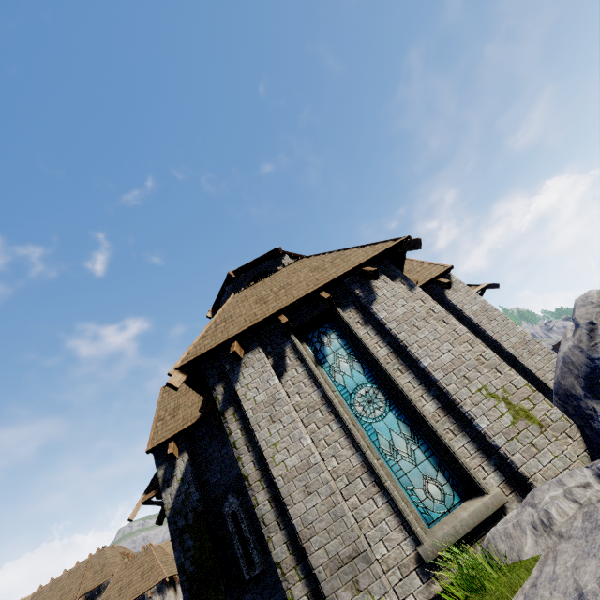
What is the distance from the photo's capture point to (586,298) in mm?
6195

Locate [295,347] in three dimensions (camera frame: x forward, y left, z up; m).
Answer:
(7.57, 0.11, -1.19)

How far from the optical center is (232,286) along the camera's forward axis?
1421 cm

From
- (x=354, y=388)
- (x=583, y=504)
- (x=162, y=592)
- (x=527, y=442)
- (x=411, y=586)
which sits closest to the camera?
(x=583, y=504)

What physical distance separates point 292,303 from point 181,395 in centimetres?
668

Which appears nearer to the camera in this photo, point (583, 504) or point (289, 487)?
point (583, 504)

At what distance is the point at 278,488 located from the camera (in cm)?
568

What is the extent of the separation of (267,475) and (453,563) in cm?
334

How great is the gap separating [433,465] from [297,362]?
11.4 ft

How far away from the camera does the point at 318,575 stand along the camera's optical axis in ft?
16.0

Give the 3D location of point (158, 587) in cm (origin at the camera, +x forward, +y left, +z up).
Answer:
(2430, 1143, -2327)

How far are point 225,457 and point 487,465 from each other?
23.2ft

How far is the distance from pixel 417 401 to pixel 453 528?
2126 millimetres

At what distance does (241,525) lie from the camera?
26.4ft

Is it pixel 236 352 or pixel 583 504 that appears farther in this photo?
pixel 236 352

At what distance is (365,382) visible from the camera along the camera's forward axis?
6941 millimetres

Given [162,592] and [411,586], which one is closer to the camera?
[411,586]

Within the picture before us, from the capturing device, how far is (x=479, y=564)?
3951mm

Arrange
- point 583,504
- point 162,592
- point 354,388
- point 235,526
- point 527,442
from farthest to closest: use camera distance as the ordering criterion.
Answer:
1. point 162,592
2. point 235,526
3. point 354,388
4. point 527,442
5. point 583,504

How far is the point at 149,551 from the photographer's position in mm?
26906

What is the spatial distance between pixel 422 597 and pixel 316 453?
2.58 metres

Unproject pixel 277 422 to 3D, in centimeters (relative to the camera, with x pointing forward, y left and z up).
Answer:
(639, 49, -261)

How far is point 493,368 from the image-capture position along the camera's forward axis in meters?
6.41
